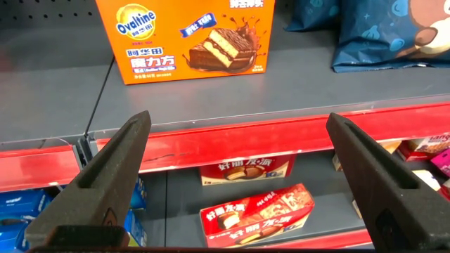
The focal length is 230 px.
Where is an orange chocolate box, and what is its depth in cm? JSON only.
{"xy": [241, 221], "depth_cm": 47.4}
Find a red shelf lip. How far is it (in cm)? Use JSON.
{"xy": [183, 148], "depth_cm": 23.6}
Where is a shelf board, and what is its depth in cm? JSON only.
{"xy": [333, 218], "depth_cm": 58.9}
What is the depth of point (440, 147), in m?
0.617
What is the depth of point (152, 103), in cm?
25.9
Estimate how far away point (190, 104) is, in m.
0.258
